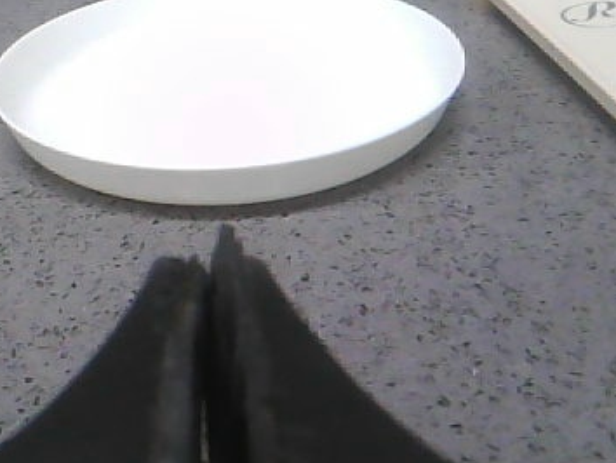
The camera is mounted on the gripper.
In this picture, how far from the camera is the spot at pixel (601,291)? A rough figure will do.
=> 242mm.
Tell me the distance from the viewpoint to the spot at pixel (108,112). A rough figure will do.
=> 331mm.
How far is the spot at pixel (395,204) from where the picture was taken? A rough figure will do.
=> 278mm.
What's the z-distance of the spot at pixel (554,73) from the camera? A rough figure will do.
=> 361mm.
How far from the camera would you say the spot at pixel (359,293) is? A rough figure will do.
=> 240mm.
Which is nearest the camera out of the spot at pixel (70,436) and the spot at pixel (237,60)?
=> The spot at pixel (70,436).
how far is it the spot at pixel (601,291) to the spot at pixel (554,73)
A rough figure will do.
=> 146mm.
